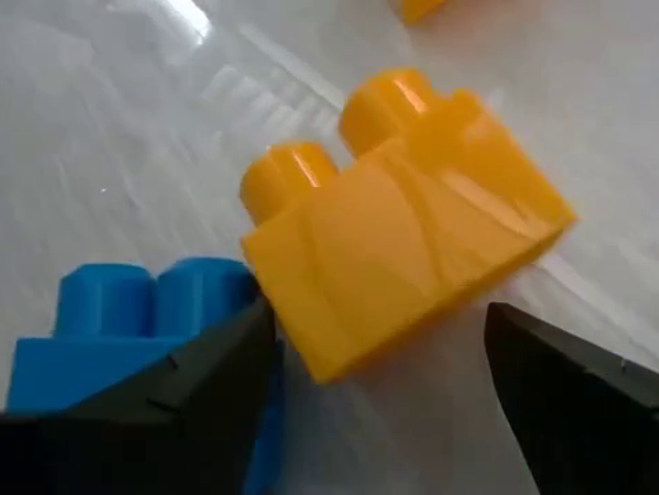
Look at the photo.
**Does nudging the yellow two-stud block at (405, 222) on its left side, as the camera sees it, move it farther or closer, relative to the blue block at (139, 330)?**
farther

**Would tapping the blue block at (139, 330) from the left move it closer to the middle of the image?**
yes

